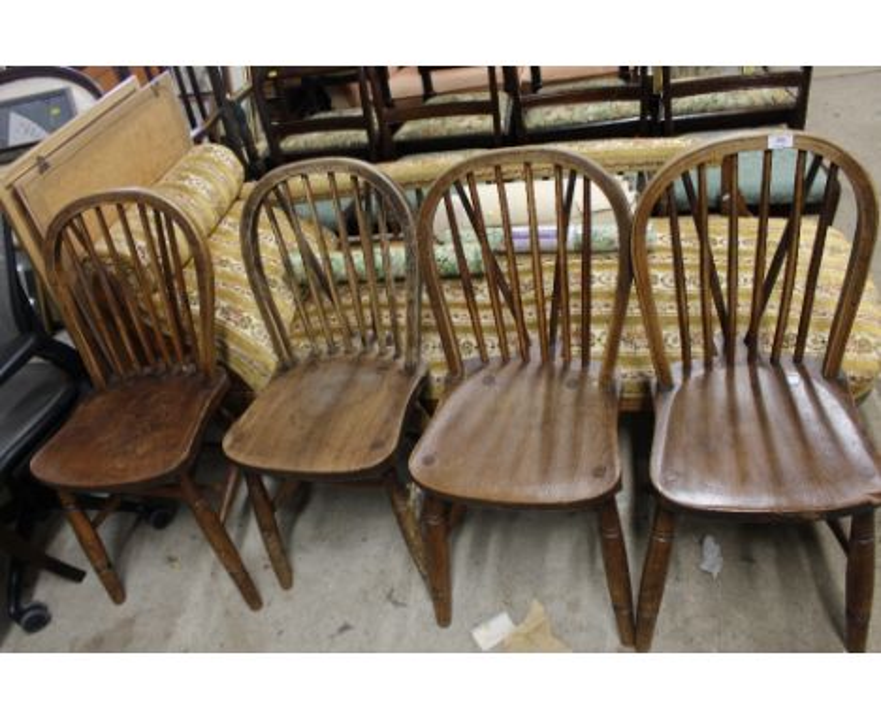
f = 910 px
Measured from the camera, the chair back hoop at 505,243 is 72.8 in away.
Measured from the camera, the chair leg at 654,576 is 68.1 in away.
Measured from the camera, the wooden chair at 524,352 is 76.5 in away.
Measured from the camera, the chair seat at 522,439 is 69.2 in away.
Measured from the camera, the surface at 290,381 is 79.7 in away.
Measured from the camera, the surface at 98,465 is 75.2 in away.
